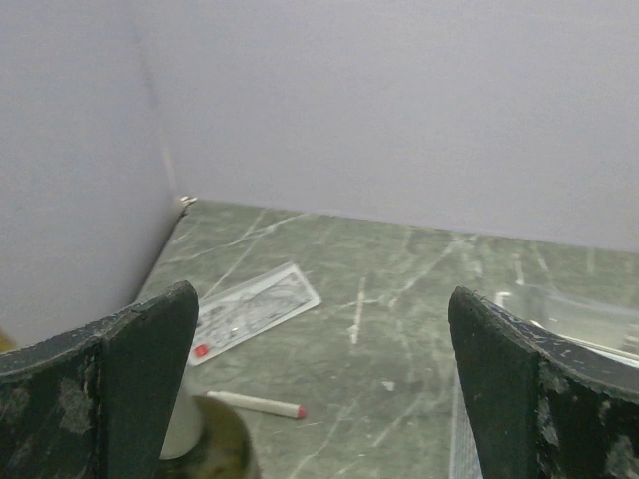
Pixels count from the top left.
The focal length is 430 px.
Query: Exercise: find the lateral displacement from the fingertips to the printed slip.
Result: left: 10.7 cm
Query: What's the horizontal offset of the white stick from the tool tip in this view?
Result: left: 8.8 cm
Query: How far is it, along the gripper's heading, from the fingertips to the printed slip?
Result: 19.4 cm
